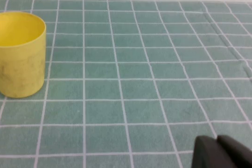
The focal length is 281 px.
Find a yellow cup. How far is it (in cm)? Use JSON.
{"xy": [12, 53], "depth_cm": 30.2}
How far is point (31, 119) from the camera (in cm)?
33.4
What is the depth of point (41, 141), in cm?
31.0
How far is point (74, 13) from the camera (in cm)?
54.5
